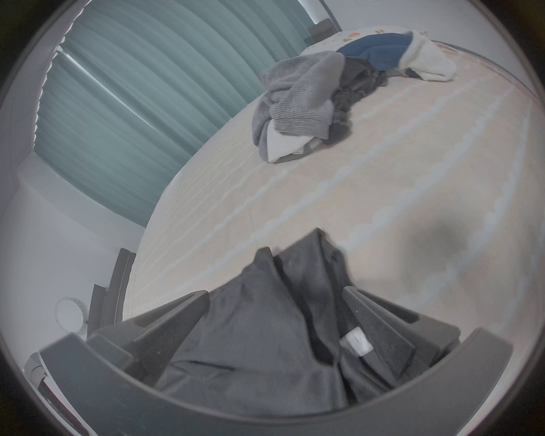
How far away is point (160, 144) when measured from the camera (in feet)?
3.705

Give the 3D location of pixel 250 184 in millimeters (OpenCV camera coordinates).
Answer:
(-44, -65, 285)

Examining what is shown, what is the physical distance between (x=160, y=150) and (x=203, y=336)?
5.468 ft

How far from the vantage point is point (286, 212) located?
0.648ft

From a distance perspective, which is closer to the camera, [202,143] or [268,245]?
[268,245]

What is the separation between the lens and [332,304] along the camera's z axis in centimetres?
10.7

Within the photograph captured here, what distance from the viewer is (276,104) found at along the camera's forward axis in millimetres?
182

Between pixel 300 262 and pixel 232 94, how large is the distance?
1344 mm

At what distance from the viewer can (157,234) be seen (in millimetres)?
619

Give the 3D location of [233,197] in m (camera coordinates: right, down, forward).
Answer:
(-0.081, -0.043, 0.301)

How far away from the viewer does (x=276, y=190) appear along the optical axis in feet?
0.755

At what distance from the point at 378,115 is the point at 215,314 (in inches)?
15.50

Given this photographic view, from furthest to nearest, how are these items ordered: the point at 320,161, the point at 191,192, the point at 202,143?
the point at 202,143, the point at 191,192, the point at 320,161

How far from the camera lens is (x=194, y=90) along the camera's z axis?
33.58 inches

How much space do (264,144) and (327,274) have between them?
0.822 feet

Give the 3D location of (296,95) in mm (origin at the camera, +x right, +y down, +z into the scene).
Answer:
(33, -172, 169)

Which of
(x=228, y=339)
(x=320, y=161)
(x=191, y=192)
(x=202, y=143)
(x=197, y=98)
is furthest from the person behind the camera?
(x=202, y=143)

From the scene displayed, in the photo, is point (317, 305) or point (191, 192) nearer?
point (317, 305)

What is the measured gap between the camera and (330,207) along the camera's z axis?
6.36 inches

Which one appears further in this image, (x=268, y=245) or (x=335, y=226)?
(x=268, y=245)

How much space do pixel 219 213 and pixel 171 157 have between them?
57.81 inches

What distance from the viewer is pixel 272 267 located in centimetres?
15.0

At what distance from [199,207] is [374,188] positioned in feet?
1.349
